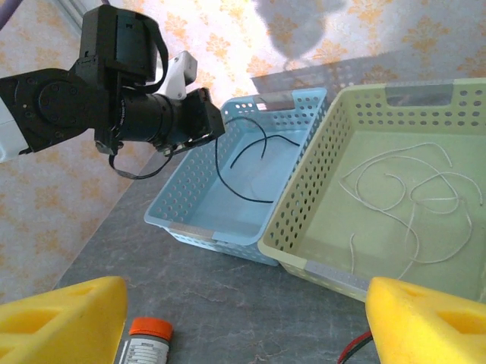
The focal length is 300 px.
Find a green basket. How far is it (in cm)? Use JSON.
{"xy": [372, 120], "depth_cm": 46.3}
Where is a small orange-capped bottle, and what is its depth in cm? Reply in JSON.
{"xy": [147, 345], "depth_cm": 34.3}
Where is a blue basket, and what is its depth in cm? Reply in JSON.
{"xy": [194, 208], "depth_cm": 52.5}
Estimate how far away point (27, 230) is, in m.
0.587
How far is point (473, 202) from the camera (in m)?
0.339
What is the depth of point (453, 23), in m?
0.412
